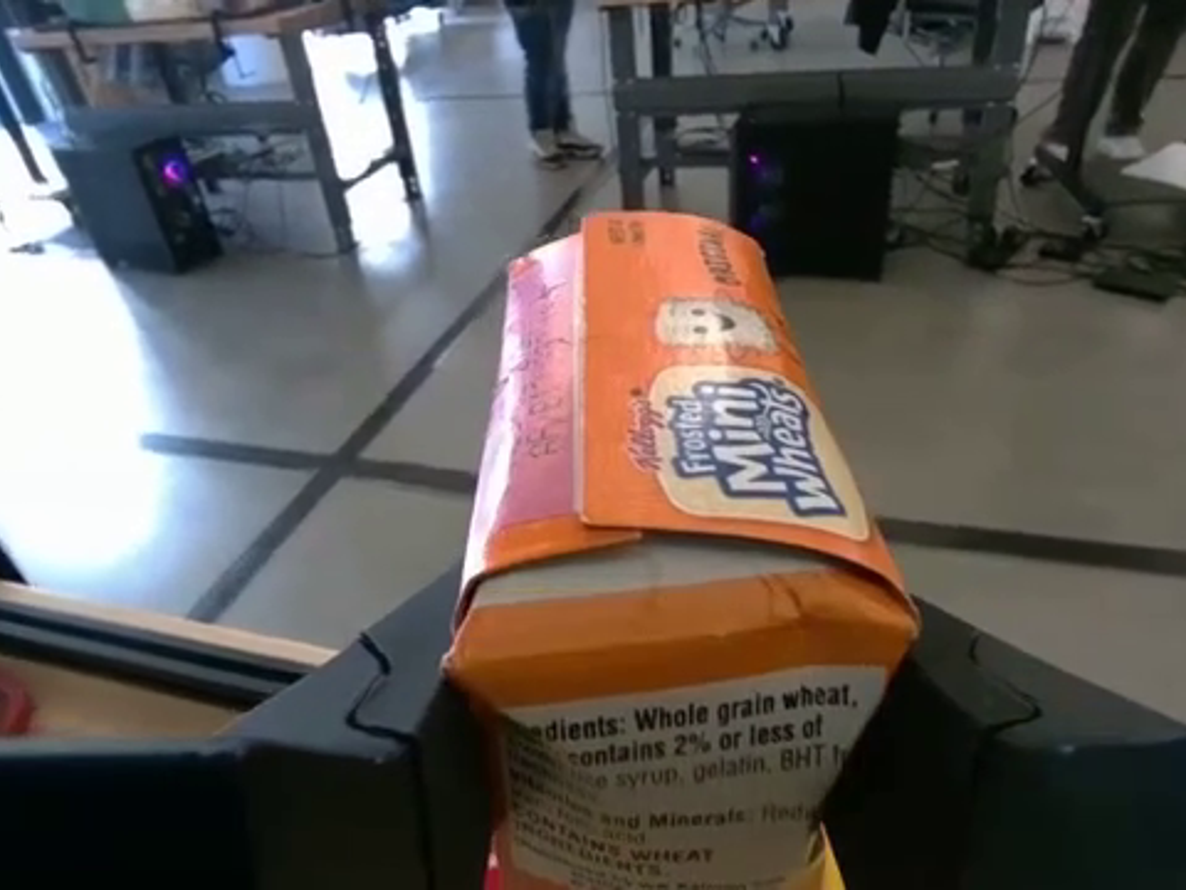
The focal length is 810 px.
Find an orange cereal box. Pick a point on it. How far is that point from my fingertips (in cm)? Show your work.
Where the fingertips would meet: pixel (660, 574), depth ~ 10.9 cm
Orange cereal box: pixel (690, 616), depth ~ 6.4 cm
Ahead = object depth - fingertip depth = 6.4 - 10.9 = -4.5 cm
Right of the fingertips ~ -0.2 cm
Down from the fingertips ~ -0.4 cm
Total distance = sqrt(ahead**2 + right**2 + down**2) = sqrt((-4.5)**2 + (-0.2)**2 + (-0.4)**2) = 4.5 cm
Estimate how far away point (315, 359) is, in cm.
241.3
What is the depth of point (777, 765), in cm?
7.2
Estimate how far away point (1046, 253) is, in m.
2.513
